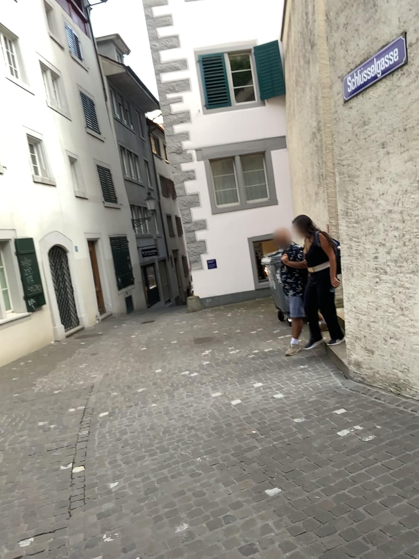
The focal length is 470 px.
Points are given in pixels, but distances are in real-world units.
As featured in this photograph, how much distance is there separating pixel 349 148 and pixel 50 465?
374 centimetres

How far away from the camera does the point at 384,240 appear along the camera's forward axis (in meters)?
3.68

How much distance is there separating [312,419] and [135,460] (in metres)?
1.44

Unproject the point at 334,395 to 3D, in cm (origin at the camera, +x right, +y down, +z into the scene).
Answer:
(111, 108, 412)

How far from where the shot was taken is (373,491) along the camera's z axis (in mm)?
2461

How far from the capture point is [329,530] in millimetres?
2217

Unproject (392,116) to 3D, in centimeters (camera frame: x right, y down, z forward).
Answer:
(134, -114, 338)

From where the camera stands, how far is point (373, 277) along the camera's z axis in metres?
3.87

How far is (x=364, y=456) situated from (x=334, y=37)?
3.44 metres

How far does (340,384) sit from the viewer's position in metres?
4.34

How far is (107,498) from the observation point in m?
3.17

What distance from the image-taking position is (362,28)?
365 centimetres

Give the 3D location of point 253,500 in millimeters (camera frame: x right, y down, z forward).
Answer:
(257, 1301, 2678)

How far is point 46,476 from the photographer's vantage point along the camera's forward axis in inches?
149

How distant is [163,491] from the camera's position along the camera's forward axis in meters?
3.06

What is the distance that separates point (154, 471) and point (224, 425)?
2.69 ft
